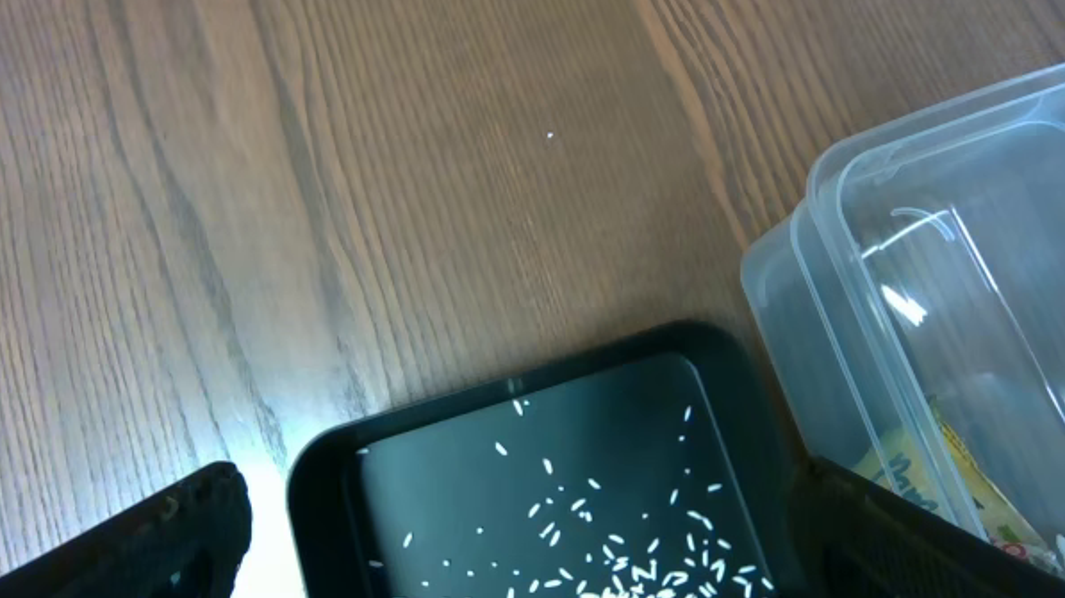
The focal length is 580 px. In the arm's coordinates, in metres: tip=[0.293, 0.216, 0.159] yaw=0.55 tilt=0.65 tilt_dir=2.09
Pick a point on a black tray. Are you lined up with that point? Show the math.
Black tray: at (407, 473)
Going straight down, the gripper lands at: (500, 436)
Gap right in the image ~ -0.041 m
Gap up in the image ~ -0.016 m
Image right, in the arm's axes = (cos(yaw), sin(yaw)) = (cos(0.55), sin(0.55)) = (0.853, 0.523)
Image up, in the arm's axes = (-sin(yaw), cos(yaw)) = (-0.523, 0.853)
Move = gap right * image right + gap up * image up = -0.041 * (0.853, 0.523) + (-0.016) * (-0.523, 0.853) = (-0.027, -0.035) m
New position = tip + move = (0.293, 0.216) + (-0.027, -0.035) = (0.266, 0.181) m
Length of the move = sqrt((-0.027)**2 + (-0.035)**2) = 0.044 m
Lined up (within 0.02 m)? 0.044 >= 0.02, so no
